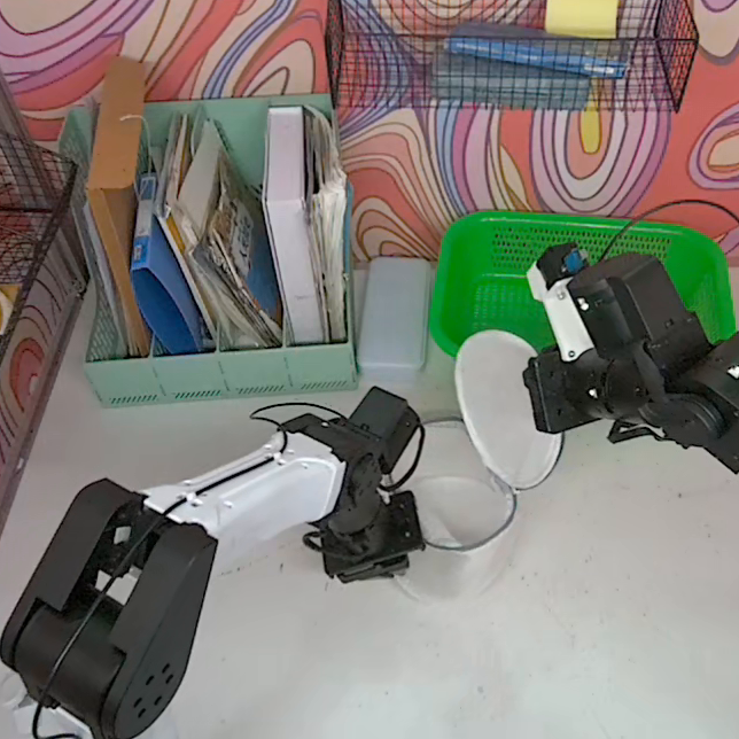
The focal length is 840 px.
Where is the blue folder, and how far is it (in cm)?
(173, 316), 97.3 cm
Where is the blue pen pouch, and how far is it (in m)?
(546, 56), 0.904 m
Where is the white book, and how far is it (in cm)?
(302, 188), 94.0 cm
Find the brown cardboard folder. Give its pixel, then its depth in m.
(116, 109), 0.908 m
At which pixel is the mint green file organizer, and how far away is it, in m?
(247, 240), 1.045 m
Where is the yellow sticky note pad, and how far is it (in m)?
(577, 5), 0.906 m
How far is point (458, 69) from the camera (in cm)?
82.3
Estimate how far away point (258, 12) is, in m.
0.972
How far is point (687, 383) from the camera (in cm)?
53.0
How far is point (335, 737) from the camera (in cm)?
84.6
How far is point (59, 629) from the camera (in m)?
0.487
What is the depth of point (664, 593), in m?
0.909
